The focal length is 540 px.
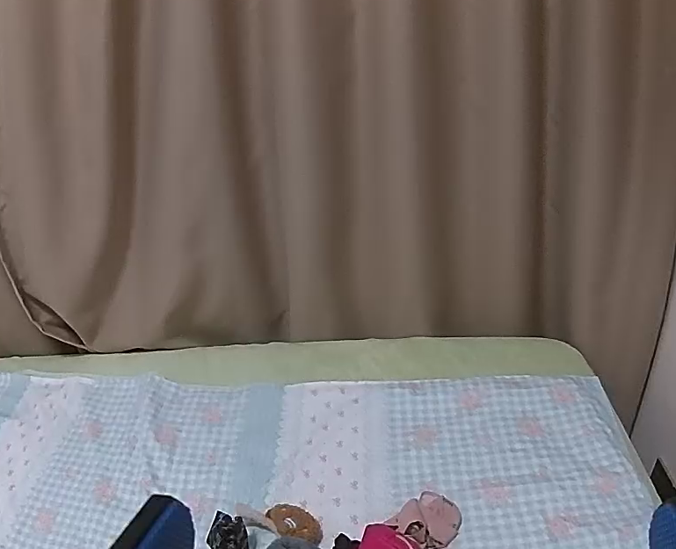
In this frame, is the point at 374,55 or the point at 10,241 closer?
the point at 374,55

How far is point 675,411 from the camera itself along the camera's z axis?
34.20 inches

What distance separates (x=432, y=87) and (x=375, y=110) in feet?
0.345

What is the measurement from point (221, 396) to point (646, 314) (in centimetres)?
83.5

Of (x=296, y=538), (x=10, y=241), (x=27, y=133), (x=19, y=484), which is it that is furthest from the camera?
(x=10, y=241)

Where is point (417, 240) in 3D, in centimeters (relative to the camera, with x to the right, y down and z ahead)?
(14.6, -6.4, 98.8)

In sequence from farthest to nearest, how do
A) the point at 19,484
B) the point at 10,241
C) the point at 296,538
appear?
the point at 10,241, the point at 19,484, the point at 296,538

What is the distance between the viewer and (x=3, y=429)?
88.6cm

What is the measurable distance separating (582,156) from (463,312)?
392 mm

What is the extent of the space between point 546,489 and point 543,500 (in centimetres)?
2.1

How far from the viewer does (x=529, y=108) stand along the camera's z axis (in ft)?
2.902

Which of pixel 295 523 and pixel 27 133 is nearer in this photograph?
pixel 295 523

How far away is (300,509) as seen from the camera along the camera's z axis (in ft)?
2.177

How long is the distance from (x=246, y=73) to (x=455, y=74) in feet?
1.172

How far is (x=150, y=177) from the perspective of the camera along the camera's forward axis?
941 mm

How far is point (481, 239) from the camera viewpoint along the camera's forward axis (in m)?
1.003

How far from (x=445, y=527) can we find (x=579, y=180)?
2.159 ft

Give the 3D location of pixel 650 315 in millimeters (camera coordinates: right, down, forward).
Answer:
(623, 69, 948)

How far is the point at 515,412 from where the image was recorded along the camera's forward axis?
82.8cm

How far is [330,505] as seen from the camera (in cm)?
69.9

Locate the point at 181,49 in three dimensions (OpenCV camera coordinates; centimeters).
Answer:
(-26.9, -37.9, 82.4)

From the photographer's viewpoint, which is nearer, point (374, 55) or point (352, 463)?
point (352, 463)

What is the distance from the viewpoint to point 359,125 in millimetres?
924
